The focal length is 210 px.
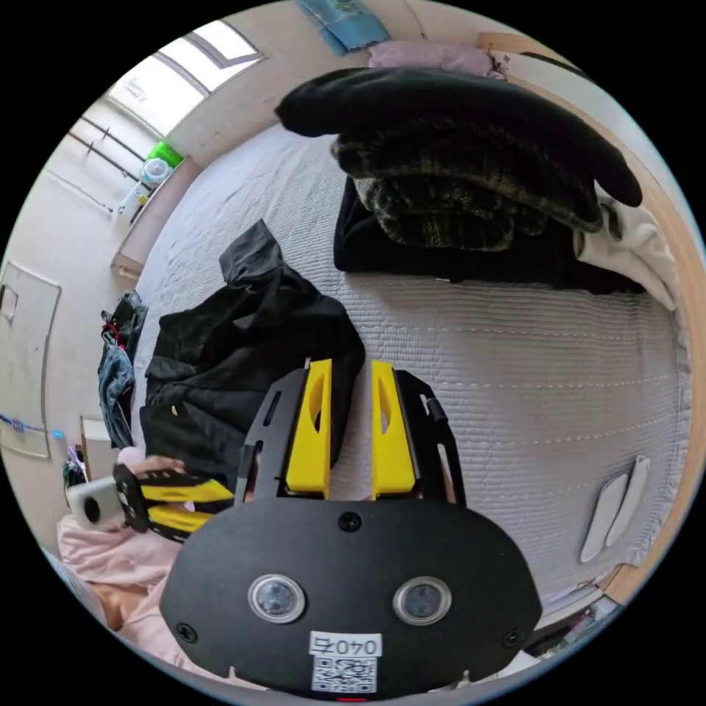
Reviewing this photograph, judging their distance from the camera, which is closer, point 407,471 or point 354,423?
point 407,471

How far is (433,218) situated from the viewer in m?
0.172

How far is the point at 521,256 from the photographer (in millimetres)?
170

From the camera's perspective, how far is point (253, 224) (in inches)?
16.18

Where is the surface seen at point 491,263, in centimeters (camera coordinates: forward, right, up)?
(19.5, 16.0, 11.3)

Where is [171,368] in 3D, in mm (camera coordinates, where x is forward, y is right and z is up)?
(412, -476, -20)

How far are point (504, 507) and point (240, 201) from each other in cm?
99.6

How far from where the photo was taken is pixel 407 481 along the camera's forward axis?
0.198 feet

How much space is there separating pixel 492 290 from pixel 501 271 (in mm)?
35

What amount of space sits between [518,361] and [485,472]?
0.455 ft

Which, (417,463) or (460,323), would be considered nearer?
(417,463)

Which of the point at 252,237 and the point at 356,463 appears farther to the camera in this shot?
the point at 252,237

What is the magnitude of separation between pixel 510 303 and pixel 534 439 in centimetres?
17.5

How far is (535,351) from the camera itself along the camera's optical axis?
0.657ft

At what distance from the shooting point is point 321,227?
1.146ft

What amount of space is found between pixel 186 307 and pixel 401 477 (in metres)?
0.678

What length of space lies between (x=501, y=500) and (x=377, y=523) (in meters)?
0.250

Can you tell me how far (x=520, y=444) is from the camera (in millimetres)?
186

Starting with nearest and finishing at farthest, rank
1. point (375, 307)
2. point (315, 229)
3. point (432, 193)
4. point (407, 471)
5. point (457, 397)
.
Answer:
1. point (407, 471)
2. point (432, 193)
3. point (457, 397)
4. point (375, 307)
5. point (315, 229)

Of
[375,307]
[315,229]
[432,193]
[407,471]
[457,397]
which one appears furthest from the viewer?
[315,229]

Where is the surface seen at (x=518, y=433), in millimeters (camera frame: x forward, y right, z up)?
(190, 194, -86)

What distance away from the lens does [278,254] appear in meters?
0.358

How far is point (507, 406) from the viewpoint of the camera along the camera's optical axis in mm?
202
